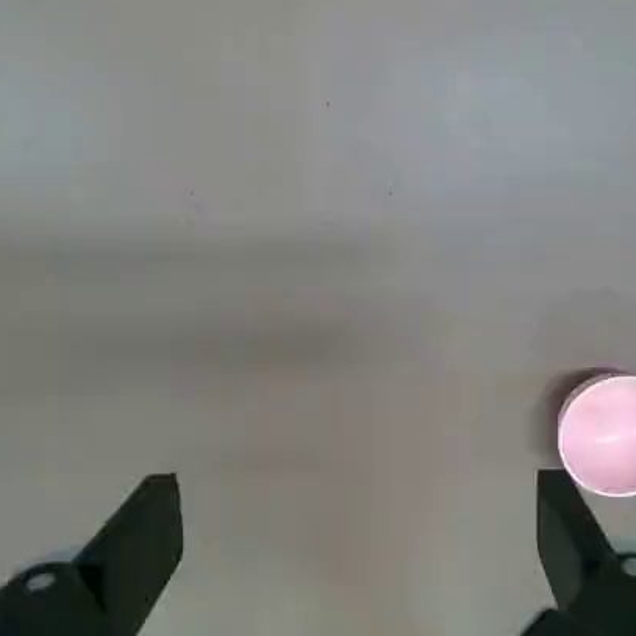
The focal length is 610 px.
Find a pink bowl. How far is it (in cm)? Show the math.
Location: (622, 433)
Endpoints: (622, 375), (622, 496)
Size in pixels = 496 - 375 = 121 px
Physical size: about 12.4 cm
Depth = focal length * physical size / size in pixels = 610 * 12.4 / 121 = 62.5 cm
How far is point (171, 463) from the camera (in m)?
0.627
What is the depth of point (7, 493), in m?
0.633
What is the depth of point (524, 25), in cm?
55.7
